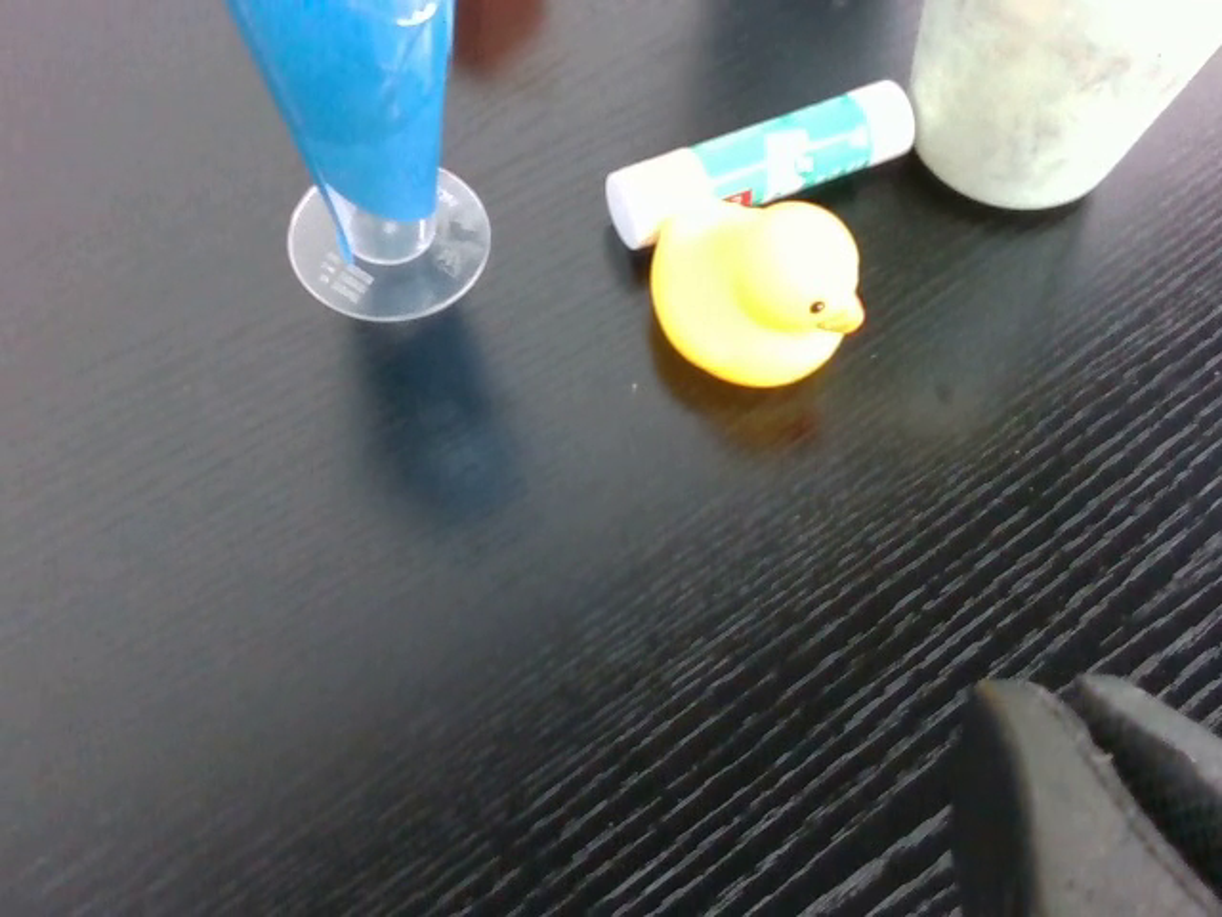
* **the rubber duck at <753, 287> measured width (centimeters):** 5.1
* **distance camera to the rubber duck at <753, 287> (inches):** 10.5
